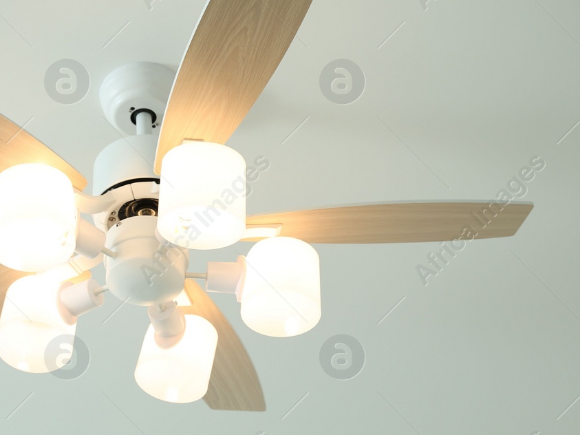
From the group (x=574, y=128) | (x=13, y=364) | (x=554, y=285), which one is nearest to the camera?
(x=13, y=364)

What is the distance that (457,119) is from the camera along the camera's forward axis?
5.00 ft

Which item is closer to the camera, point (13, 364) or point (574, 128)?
point (13, 364)

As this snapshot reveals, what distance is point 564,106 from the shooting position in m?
1.54

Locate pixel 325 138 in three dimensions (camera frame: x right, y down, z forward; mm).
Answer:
(67, -151, 1511)

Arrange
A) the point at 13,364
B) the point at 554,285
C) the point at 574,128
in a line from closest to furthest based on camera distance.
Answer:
the point at 13,364 < the point at 574,128 < the point at 554,285

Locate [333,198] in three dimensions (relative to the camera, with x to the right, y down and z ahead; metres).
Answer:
(0.09, -0.04, 1.63)

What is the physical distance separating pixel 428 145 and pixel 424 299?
1.43 ft

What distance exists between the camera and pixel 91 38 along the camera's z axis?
4.30ft

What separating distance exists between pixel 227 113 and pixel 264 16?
0.16 metres

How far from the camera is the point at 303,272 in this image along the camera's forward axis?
1.01 meters

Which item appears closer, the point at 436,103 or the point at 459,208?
the point at 459,208

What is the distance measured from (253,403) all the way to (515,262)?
73 cm

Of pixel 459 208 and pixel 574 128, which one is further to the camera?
pixel 574 128

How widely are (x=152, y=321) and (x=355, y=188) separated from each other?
2.18 ft

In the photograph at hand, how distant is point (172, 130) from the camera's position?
102 centimetres

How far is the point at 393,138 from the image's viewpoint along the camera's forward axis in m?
1.53

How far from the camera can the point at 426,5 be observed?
136 cm

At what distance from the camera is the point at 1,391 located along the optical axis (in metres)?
1.90

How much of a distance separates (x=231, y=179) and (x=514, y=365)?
1.36 meters

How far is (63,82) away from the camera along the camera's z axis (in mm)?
1353

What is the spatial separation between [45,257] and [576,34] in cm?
103

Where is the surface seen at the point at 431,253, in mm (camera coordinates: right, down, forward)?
(305, 79, 1736)
